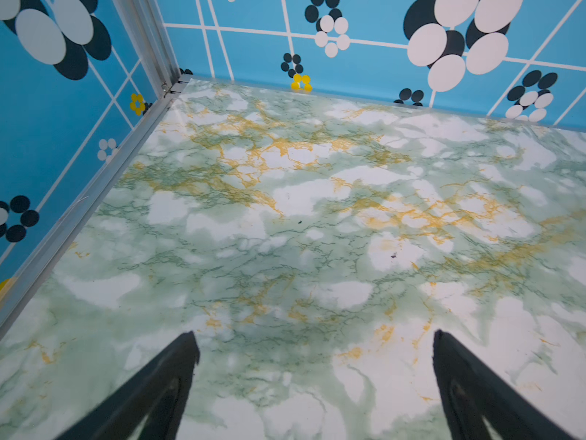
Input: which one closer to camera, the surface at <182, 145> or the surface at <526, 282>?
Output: I'd say the surface at <526, 282>.
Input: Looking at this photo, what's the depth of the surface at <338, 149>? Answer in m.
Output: Roughly 0.332m.
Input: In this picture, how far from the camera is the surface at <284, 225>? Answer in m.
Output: Its depth is about 0.269m.
